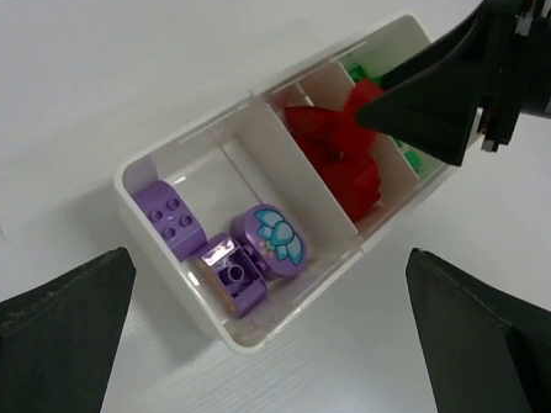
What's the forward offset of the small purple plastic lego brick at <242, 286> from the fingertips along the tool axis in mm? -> 113
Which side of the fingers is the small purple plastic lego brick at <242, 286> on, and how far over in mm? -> 30 to the left
